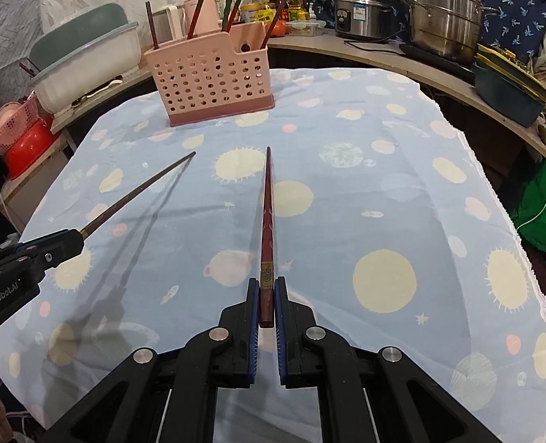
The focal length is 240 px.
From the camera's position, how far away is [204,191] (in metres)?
0.27

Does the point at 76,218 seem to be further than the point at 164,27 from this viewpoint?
No

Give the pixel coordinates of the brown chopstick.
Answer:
[135,192]

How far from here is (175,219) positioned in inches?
9.52

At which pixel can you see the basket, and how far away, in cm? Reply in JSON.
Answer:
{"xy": [211, 79], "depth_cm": 32.6}

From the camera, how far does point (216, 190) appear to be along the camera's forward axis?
263 mm

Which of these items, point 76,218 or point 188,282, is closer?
point 188,282

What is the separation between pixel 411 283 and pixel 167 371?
0.17 m

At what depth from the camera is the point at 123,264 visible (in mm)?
211

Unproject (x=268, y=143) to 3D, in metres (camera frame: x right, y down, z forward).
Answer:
(-0.005, -0.102, 0.308)

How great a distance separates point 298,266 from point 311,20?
118.2 centimetres

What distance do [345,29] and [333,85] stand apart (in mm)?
674

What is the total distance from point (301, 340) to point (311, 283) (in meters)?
0.11

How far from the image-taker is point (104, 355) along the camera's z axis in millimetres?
149

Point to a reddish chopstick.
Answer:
(267,213)

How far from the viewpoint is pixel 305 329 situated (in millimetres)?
79

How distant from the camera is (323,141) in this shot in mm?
297

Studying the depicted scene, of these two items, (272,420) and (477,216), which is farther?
(477,216)

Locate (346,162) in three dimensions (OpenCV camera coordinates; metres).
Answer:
(0.084, -0.067, 0.265)

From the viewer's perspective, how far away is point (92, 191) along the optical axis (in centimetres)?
30.1
